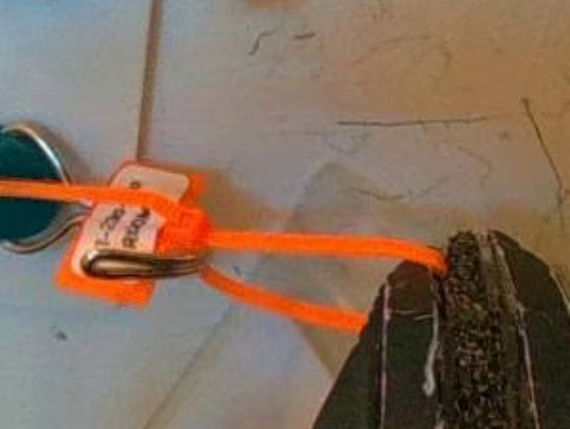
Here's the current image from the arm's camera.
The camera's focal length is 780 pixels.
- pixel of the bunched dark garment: not in view
